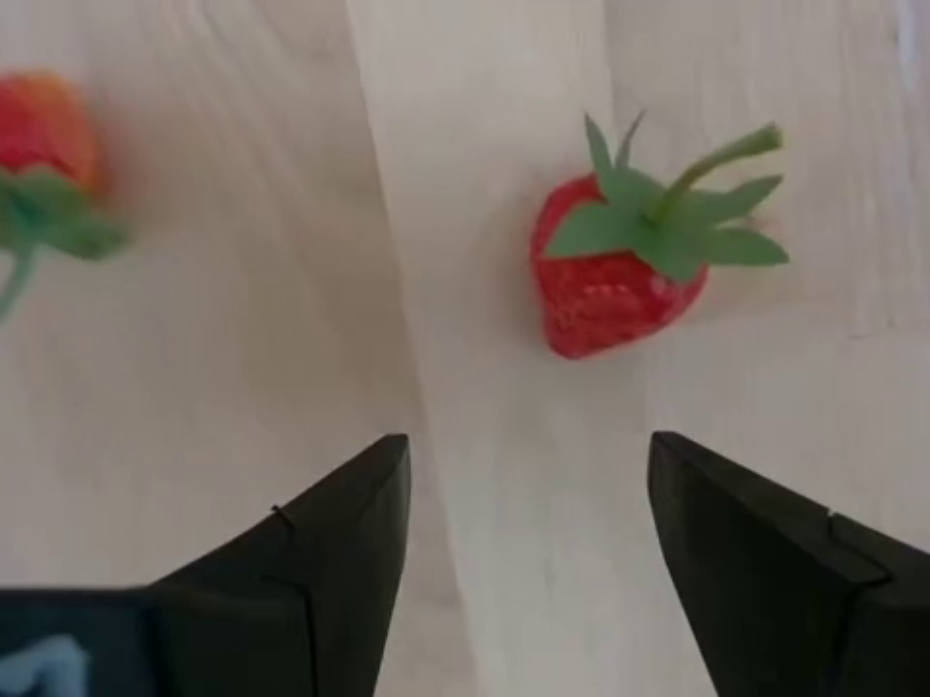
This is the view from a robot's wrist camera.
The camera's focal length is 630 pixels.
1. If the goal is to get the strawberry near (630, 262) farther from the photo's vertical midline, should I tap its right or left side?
Left.
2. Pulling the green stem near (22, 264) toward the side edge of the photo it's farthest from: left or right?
Right.
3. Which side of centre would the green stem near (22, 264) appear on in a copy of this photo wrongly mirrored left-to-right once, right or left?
Right.
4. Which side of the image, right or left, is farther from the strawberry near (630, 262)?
Left.
